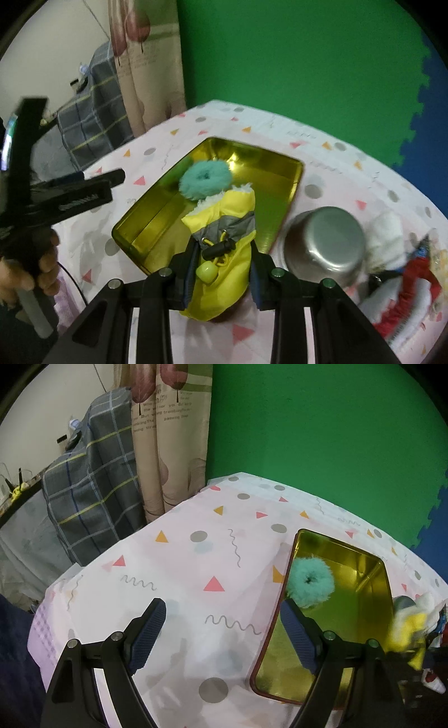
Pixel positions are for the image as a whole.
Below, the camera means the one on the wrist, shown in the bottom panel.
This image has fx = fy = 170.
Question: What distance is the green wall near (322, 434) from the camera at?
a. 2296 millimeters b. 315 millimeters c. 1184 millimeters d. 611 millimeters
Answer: b

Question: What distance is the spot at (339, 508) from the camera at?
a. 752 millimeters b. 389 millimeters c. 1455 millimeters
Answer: b

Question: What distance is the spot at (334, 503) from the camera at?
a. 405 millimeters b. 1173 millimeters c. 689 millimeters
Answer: a

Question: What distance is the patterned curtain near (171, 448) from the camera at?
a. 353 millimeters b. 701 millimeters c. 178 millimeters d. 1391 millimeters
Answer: a

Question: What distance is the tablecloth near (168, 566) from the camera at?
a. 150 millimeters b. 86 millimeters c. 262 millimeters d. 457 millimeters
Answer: c

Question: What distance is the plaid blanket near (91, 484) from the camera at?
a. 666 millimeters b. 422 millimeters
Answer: b

